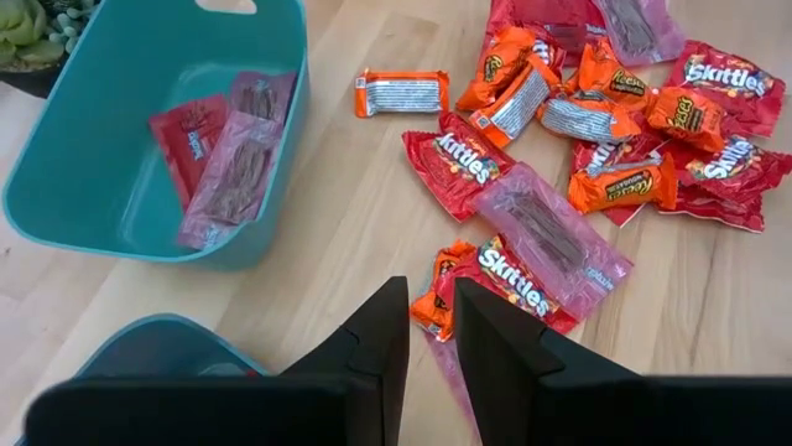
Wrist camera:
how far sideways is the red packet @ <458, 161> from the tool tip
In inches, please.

Just about 1.3in right.

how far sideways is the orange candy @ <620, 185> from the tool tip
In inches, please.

Just about 5.7in right.

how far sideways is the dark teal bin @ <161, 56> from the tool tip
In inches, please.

Just about 8.0in left.

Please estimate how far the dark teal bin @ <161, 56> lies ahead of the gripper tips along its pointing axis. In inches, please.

I'd say 9.8in.

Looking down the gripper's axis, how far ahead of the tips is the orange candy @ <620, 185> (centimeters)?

Still 17.9cm.

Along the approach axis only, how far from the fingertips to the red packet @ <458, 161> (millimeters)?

Around 205mm to go.

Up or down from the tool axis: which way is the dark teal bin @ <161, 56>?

Go up.

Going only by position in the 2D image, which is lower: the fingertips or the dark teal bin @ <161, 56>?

The fingertips are lower in the 2D image.

